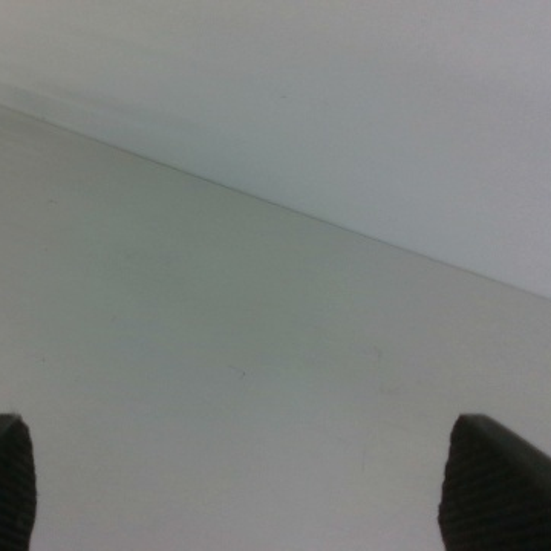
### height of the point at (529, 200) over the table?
Its height is 8 cm.

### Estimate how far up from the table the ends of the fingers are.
I'd estimate 29 cm.

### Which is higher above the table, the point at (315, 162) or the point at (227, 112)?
It's the point at (227, 112).

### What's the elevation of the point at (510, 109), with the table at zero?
It's 15 cm up.

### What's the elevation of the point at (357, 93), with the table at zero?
It's 13 cm up.

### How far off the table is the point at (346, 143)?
Its height is 8 cm.

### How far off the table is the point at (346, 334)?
Its height is 0 cm.

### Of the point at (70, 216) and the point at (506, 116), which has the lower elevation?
It's the point at (70, 216).

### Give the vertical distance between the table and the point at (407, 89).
Its height is 14 cm.

